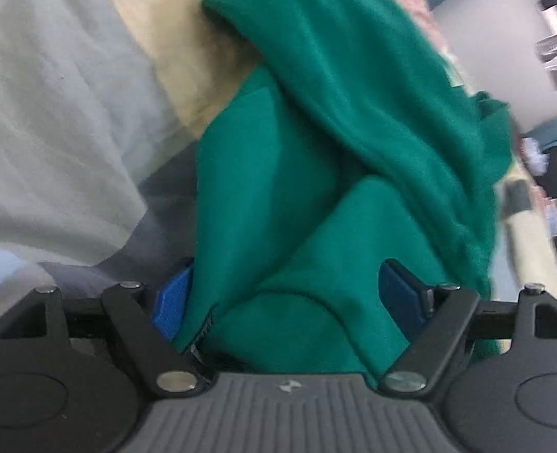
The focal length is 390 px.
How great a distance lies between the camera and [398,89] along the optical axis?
0.260 meters

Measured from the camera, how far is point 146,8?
8.73 inches

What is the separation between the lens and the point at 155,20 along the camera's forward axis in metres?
0.228

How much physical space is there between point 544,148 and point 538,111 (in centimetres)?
25.2

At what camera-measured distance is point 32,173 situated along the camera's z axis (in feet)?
0.482

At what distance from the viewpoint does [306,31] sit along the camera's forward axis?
0.235 metres

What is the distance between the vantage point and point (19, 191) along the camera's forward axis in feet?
0.463

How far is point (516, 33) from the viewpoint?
5.800 ft

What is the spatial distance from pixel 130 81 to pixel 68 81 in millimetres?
43

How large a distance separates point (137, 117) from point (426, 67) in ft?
0.708

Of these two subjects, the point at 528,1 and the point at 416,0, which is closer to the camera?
the point at 416,0

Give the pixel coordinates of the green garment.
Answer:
[345,120]

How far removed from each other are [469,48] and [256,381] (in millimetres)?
2492

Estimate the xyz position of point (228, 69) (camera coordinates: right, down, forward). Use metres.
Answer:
(-0.039, -0.118, 0.274)

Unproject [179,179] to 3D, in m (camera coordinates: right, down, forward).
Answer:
(-0.056, -0.026, 0.213)

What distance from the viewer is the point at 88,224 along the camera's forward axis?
0.161 m

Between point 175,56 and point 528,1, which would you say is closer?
point 175,56

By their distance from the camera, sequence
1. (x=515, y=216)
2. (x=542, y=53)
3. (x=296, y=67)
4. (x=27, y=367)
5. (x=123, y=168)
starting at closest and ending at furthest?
(x=27, y=367), (x=123, y=168), (x=296, y=67), (x=515, y=216), (x=542, y=53)
